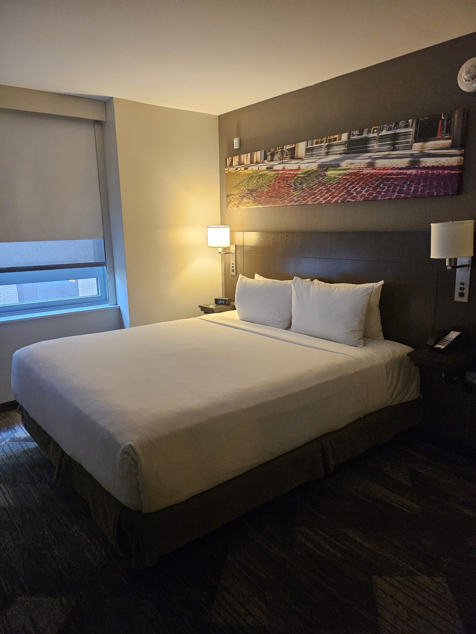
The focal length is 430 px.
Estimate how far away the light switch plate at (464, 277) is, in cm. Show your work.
Opposite edges: (464, 257), (460, 301)
Actual size across the line of sight ~ 27.1 cm
Apparent size = sqrt((464 - 460)**2 + (301 - 257)**2) = 44 px
Depth = focal length * actual size / apparent size = 430 * 27.1 / 44 = 264.8 cm
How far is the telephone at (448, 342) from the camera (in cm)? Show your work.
Opposite edges: (427, 341), (469, 341)
Actual size across the line of sight ~ 25.3 cm
Apparent size = 469 - 427 = 42 px
Depth = focal length * actual size / apparent size = 430 * 25.3 / 42 = 259.0 cm
